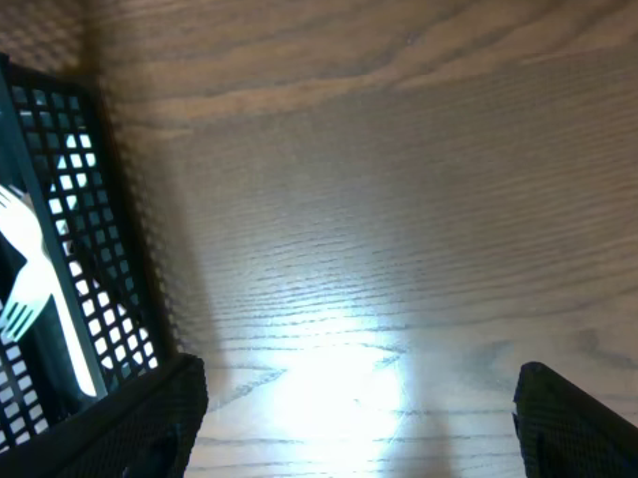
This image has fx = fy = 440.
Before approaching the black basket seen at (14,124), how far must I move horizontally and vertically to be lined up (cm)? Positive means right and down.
-17.5, -2.8
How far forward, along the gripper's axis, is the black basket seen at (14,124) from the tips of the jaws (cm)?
15.1
